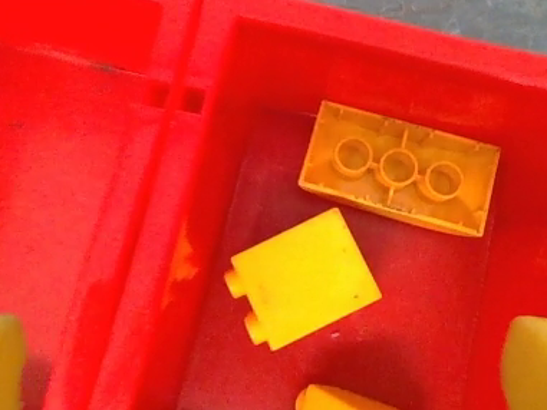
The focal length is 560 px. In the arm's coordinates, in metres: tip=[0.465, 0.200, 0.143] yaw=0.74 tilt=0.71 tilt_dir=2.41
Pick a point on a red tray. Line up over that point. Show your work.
Red tray: pixel (49, 141)
Spot straight below the gripper: (289, 312)
Gap right in the image ≈ -0.097 m
Gap up in the image ≈ 0.064 m
Image right, in the arm's axes = (cos(yaw), sin(yaw)) = (cos(0.74), sin(0.74)) = (0.738, 0.674)
Image up, in the arm's axes = (-sin(yaw), cos(yaw)) = (-0.674, 0.738)
Move = gap right × image right + gap up × image up = -0.097 × (0.738, 0.674) + 0.064 × (-0.674, 0.738) = (-0.115, -0.018) m
New position = tip + move = (0.465, 0.200) + (-0.115, -0.018) = (0.350, 0.182) m
Distance to move = √((-0.115)² + (-0.018)²) = 0.116 m
Lined up before moving (within 0.02 m)? 0.116 ≥ 0.02, so no
